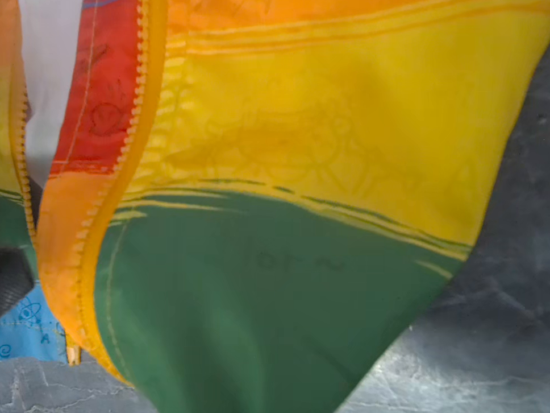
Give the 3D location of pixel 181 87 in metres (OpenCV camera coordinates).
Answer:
(-0.029, -0.034, 0.117)

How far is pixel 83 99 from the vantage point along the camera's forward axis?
126 mm

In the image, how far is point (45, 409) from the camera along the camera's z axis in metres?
0.228

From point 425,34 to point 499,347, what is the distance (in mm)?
89

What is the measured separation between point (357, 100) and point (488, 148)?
35 mm

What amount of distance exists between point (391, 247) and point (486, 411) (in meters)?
0.069

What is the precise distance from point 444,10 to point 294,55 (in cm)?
3.5

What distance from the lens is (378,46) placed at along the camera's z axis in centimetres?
10.2

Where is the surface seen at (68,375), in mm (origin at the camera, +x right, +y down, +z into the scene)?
(-127, 97, 213)

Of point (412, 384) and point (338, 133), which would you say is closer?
point (338, 133)

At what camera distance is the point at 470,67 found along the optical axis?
100 millimetres

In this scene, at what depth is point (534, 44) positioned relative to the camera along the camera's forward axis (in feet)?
0.335

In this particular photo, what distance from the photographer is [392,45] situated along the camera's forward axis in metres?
0.101

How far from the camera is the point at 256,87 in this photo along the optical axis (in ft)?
0.365

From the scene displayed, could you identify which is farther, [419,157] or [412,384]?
[412,384]

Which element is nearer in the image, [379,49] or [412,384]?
[379,49]

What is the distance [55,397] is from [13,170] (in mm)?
144

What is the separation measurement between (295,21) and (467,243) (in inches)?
2.95

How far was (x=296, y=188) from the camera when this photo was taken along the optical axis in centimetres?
10.1

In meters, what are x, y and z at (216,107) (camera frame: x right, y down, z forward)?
(-0.018, -0.027, 0.115)

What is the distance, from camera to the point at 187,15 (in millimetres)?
118
